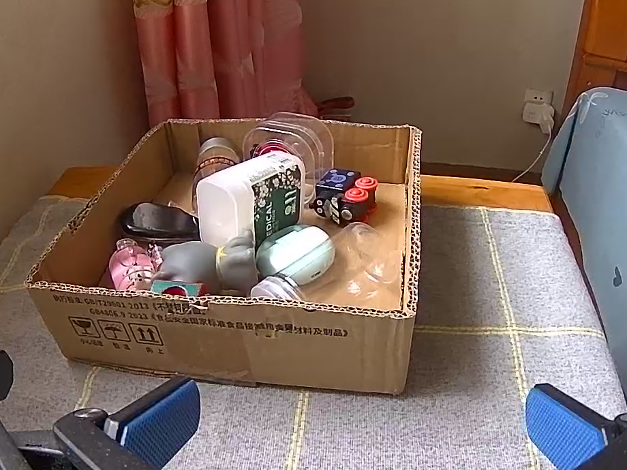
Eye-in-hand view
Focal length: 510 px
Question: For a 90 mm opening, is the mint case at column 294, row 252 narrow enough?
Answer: Yes.

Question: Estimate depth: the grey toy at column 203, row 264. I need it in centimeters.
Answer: 33.6 cm.

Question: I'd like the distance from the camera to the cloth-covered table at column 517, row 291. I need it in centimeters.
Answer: 40.8 cm.

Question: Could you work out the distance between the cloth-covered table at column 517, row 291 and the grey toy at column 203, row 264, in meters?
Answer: 0.249 m.

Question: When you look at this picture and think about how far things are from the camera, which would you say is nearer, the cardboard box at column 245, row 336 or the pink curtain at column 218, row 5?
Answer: The cardboard box.

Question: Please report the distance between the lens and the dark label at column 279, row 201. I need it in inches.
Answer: 15.3 in.

